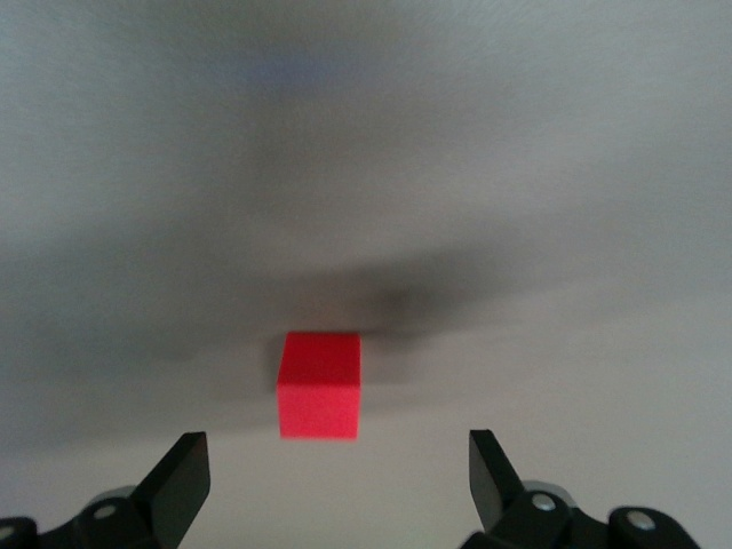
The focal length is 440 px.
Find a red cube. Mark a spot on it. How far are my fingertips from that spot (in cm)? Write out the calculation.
Where the fingertips would meet: at (339, 437), depth ≈ 16.4 cm
Red cube: at (320, 387), depth ≈ 19.0 cm
Ahead = object depth − fingertip depth = 19.0 − 16.4 = 2.6 cm
Right of the fingertips ≈ -1.0 cm
Down from the fingertips ≈ -1.2 cm
Distance = √(ahead² + right² + down²) = √(2.6² + (-1.0)² + (-1.2)²) = 3.0 cm
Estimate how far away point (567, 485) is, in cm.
28.4
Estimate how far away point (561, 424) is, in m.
0.25
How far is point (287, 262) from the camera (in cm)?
19.3
